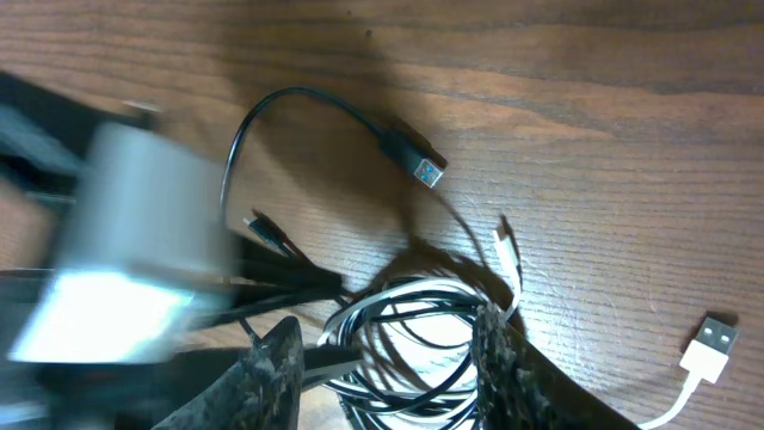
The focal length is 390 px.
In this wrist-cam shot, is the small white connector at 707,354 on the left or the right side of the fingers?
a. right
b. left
a
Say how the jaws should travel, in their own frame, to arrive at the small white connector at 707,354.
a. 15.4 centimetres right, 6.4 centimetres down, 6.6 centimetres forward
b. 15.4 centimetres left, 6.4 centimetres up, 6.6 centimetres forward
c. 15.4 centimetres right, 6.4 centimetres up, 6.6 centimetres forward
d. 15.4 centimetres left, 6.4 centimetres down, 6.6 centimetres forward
a
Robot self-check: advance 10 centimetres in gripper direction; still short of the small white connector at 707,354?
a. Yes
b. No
b
